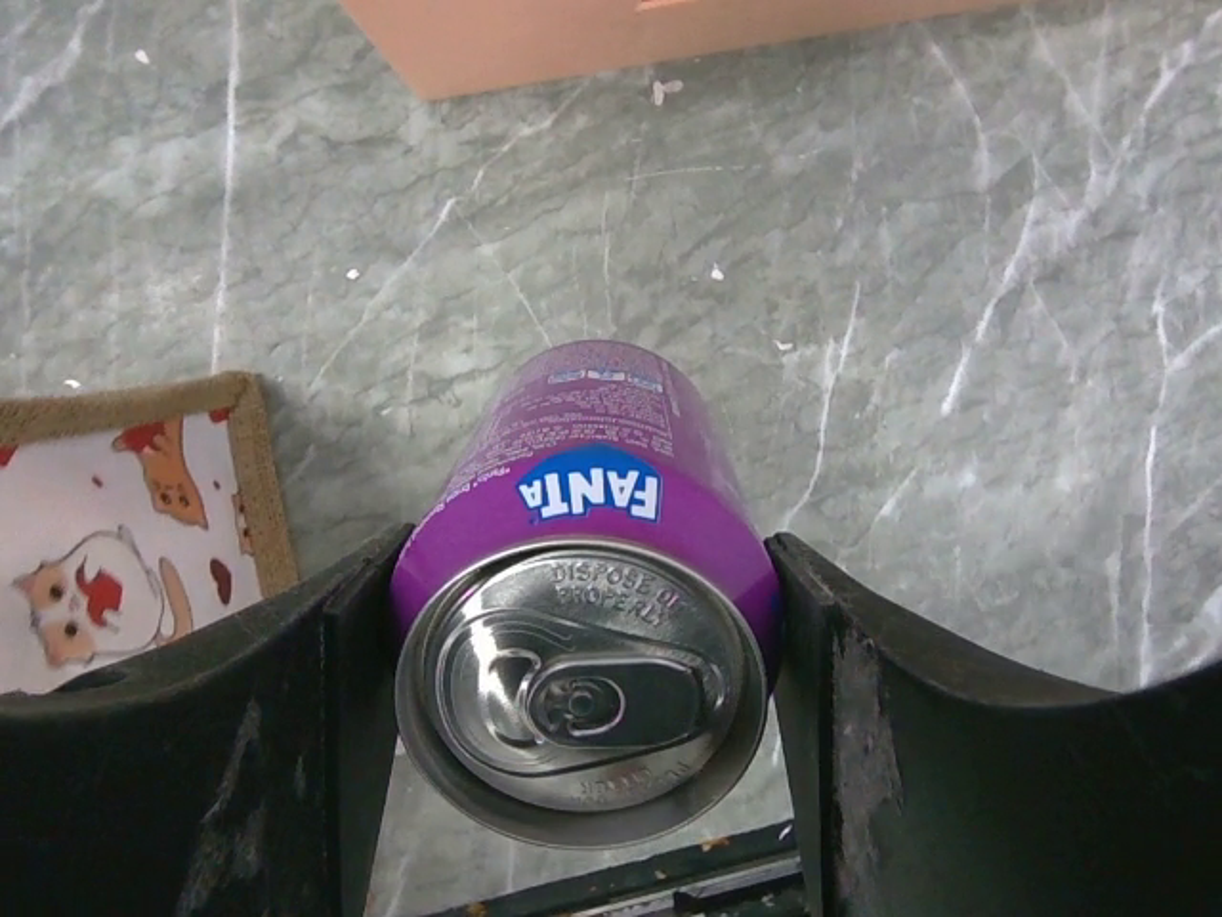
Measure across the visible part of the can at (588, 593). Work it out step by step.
Real size ≈ 5.9 cm
Endpoints: (394, 601), (778, 587)
Size in the image = √((778 - 394)² + (601 - 587)²) = 384 px
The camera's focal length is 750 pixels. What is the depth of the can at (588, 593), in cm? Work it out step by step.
Distance = focal length × real size / size in the image = 750 × 5.9 / 384 = 11.5 cm
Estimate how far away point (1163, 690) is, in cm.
3.9
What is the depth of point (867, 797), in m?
0.078
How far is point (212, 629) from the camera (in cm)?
9.4
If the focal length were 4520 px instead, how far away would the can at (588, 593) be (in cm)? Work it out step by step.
Distance = focal length × real size / size in the image = 4520 × 5.9 / 384 = 69.4 cm
